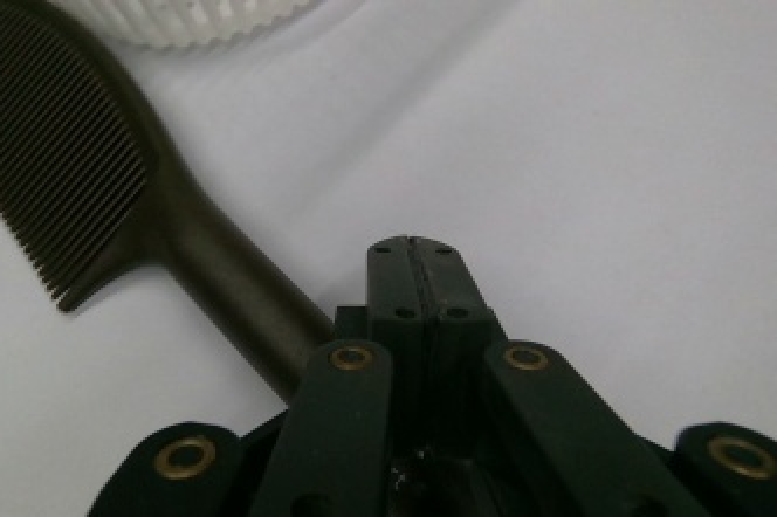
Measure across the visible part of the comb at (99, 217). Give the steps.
Physical size ≈ 4.5 cm
Edges: (39, 267), (176, 155)
Size in pixels = √((176 - 39)² + (267 - 155)²) = 177 px
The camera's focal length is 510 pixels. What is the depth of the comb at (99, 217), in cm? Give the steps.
Distance = focal length × physical size / size in pixels = 510 × 4.5 / 177 = 13.0 cm
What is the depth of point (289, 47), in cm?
14.9
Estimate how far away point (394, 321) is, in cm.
7.8
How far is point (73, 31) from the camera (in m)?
0.144
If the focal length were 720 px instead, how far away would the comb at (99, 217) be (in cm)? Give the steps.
Distance = focal length × physical size / size in pixels = 720 × 4.5 / 177 = 18.3 cm
